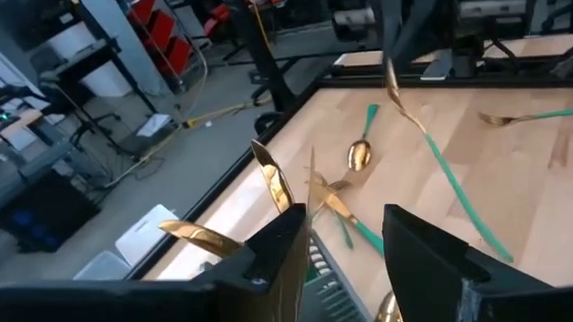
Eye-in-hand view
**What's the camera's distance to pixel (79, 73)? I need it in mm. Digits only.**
2975

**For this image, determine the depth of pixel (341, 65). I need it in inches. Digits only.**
34.6

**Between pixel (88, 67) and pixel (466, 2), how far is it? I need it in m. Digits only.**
3.412

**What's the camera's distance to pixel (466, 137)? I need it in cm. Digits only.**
52.1

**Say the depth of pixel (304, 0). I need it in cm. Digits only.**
211.7

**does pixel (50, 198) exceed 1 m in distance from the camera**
yes

